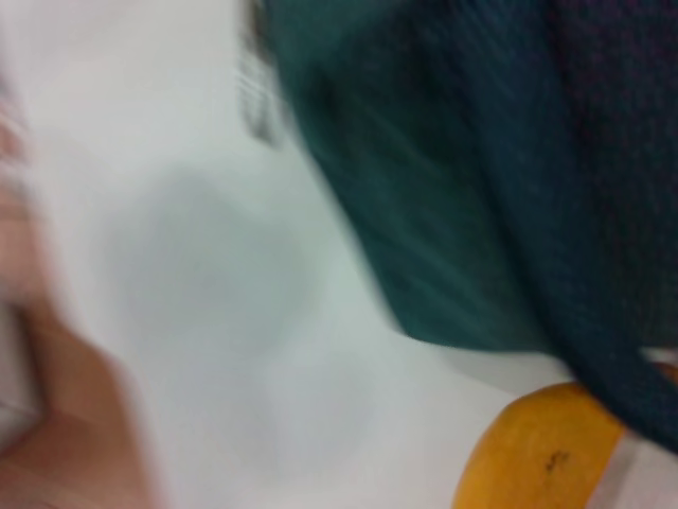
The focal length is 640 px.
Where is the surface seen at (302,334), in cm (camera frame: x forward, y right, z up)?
(31.7, -2.2, -3.9)

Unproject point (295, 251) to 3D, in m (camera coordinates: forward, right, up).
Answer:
(0.318, -0.026, 0.002)

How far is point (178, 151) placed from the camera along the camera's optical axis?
350mm

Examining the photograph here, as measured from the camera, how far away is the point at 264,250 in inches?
12.81

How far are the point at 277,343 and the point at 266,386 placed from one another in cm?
2.4

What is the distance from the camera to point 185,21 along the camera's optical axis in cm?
35.6

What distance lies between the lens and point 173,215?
1.169 ft

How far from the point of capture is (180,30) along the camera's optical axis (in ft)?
1.17

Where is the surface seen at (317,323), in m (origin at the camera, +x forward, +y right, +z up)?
(0.312, -0.014, -0.033)

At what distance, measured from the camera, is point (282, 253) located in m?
0.32

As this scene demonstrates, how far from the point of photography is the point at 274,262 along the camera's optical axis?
322 millimetres

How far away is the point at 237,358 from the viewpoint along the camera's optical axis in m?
0.34

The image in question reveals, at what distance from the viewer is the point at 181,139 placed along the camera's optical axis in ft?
1.14
